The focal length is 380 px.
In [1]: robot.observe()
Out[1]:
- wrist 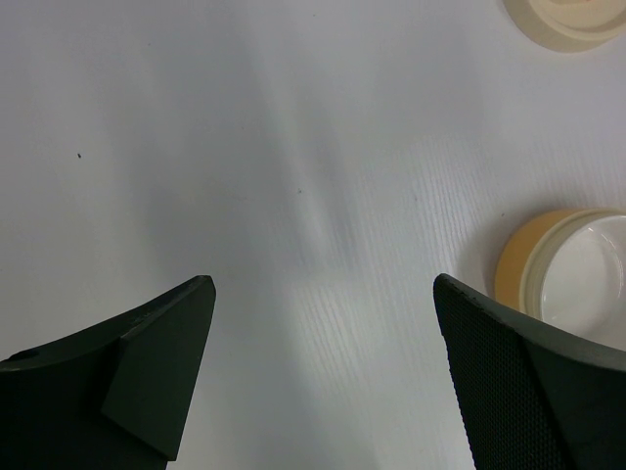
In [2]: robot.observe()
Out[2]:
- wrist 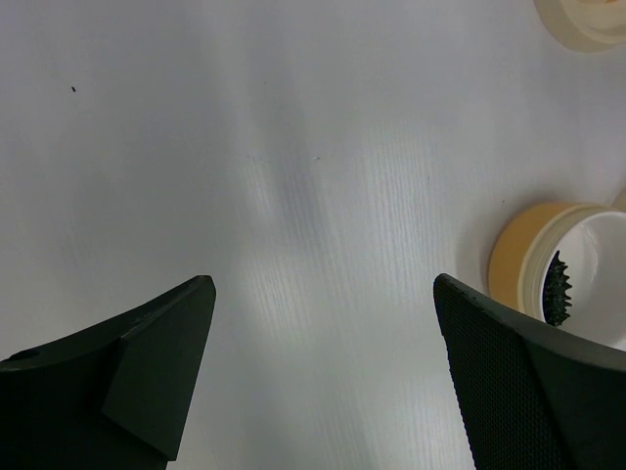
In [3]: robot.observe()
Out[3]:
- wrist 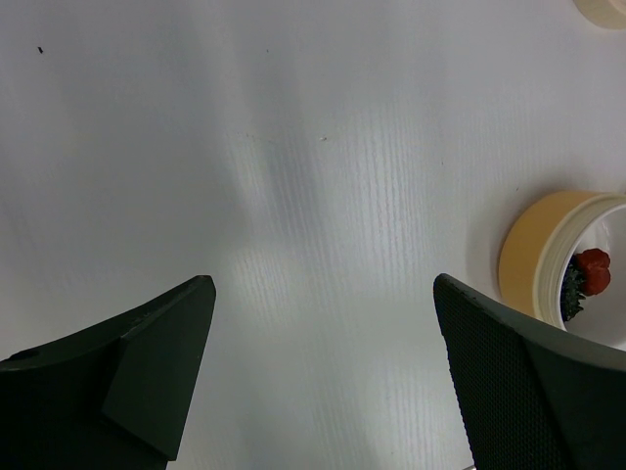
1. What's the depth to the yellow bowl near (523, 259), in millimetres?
Somewhere near 267 mm.
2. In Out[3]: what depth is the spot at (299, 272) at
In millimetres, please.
247 mm.
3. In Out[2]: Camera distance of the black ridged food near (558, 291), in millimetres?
The black ridged food near (558, 291) sits about 290 mm away.
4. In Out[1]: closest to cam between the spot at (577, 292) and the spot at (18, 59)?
It's the spot at (18, 59).
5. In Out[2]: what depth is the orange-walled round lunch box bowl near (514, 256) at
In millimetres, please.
I'd say 282 mm.
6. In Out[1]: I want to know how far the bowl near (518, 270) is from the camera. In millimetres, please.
It's 260 mm away.
